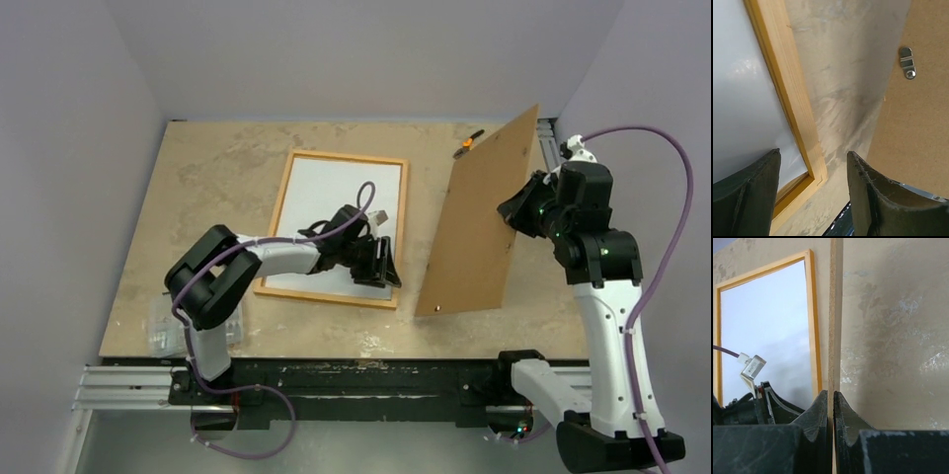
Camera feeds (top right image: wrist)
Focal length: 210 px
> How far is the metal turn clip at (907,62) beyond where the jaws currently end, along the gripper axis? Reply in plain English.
Projected onto the approach axis, the distance from the fingertips to the metal turn clip at (907,62) comes to 12.2 cm.
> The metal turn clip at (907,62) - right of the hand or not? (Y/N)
Y
